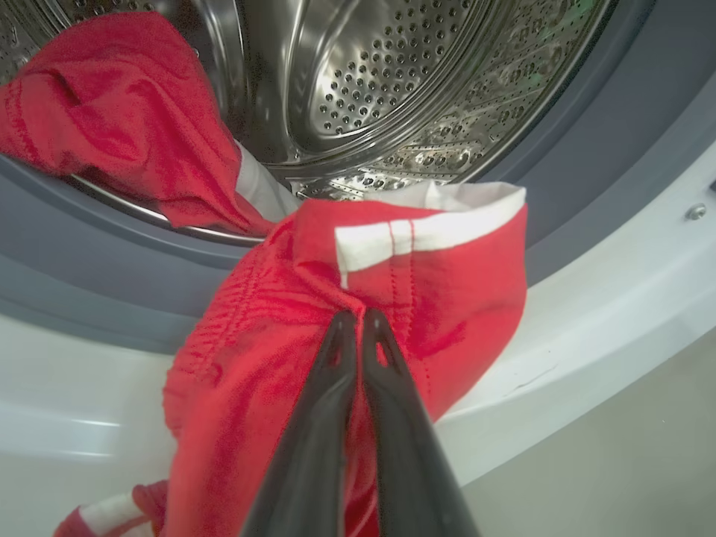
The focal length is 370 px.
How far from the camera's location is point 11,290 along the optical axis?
0.522 ft

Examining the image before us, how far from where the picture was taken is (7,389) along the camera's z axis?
0.156m

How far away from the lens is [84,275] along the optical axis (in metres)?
0.183

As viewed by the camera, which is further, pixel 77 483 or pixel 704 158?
pixel 77 483

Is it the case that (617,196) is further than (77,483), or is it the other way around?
(77,483)

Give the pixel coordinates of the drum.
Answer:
[388,75]

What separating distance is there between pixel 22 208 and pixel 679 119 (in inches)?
11.43

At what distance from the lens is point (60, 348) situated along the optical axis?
6.33 inches

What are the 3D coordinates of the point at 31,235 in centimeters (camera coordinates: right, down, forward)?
(-16.2, -1.7, 17.6)

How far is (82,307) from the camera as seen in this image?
0.176m

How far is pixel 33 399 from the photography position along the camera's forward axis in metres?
0.163

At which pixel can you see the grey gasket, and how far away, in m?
(29, 245), 0.173 m

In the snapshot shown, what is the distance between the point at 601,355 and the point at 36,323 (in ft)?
0.973

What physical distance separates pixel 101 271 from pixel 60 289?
21 mm

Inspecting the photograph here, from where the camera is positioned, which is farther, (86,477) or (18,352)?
(86,477)

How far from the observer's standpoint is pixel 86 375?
16.8 cm

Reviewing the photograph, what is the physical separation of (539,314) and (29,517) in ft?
1.048

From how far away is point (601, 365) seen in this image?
21.6 cm

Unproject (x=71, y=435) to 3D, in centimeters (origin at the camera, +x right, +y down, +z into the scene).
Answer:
(-15.0, 8.7, 18.1)
